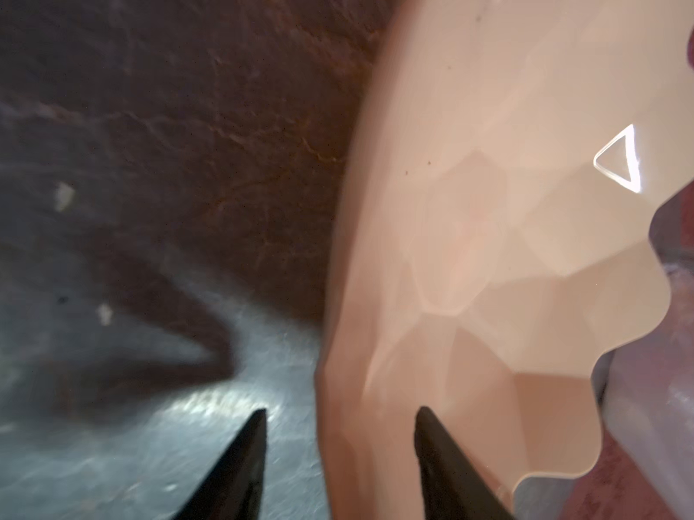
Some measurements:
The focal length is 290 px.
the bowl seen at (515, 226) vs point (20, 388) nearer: Point (20, 388)
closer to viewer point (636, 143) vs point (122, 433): Point (122, 433)
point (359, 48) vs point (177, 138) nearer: Point (177, 138)
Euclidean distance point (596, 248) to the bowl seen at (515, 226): 5.7 cm
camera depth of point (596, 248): 18.1 cm
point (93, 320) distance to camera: 7.6 cm
